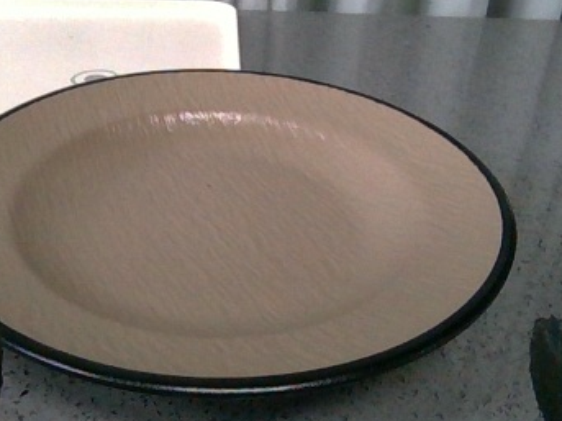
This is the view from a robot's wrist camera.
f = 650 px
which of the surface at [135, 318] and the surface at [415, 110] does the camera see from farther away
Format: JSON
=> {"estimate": "surface at [415, 110]"}
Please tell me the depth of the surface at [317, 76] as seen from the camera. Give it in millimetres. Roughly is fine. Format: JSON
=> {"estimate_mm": 511}
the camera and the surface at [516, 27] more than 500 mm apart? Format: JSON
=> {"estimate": true}
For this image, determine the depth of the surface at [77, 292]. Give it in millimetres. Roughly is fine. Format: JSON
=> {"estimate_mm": 246}
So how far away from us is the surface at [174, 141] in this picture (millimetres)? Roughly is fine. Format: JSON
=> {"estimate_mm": 328}
